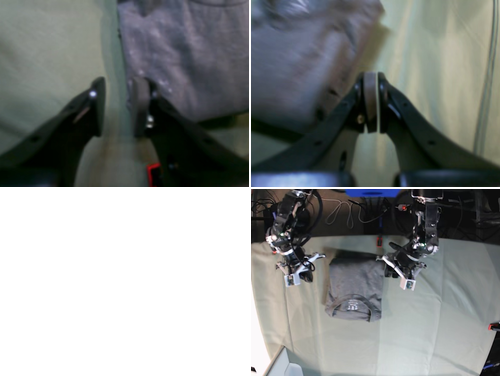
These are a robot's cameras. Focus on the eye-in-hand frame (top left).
How far is the shirt located at column 198, row 60 from where the picture was taken?
Answer:
14.3 centimeters.
Could you work out the distance between the shirt located at column 198, row 60 and the spot at pixel column 118, row 105?
Answer:
9.2 centimeters.
The spot at pixel column 28, row 111 closer than 7 centimeters to the lens?
Answer:
No.
